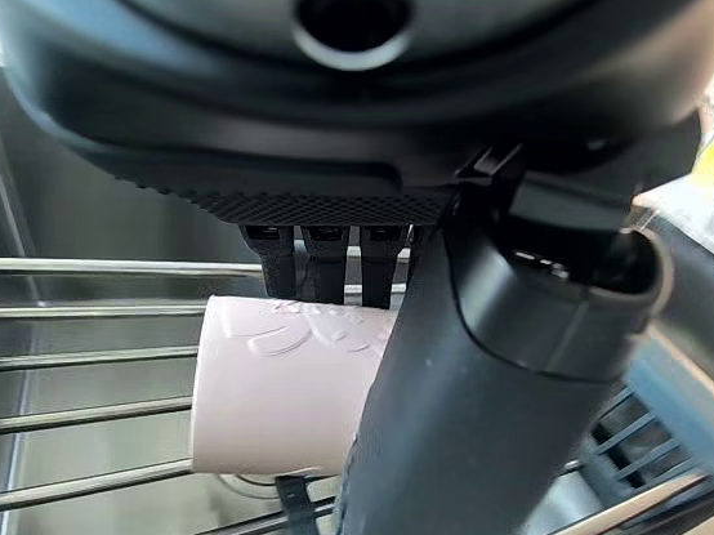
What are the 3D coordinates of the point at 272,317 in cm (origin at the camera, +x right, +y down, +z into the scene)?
(-3.2, 1.9, 14.5)

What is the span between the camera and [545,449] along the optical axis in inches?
2.45

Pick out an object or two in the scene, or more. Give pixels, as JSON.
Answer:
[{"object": "cup", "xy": [280, 382]}]

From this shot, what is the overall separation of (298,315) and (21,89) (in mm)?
109

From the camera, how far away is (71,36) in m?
0.042

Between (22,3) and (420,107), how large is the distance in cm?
4.2

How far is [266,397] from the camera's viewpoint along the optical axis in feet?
0.428

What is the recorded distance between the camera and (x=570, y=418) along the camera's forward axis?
2.32 inches

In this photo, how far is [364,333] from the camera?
0.485 feet

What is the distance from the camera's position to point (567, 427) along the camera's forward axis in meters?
0.060

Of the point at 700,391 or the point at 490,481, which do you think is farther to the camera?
the point at 700,391

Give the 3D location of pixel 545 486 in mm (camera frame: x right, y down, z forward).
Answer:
(35, 40, 69)

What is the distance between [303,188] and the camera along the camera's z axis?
0.215 feet

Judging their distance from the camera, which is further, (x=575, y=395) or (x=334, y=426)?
(x=334, y=426)

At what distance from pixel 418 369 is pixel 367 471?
34 millimetres

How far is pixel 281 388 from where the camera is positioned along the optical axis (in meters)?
0.132

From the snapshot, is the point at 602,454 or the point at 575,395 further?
the point at 602,454

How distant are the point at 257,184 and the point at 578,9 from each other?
4.7 cm
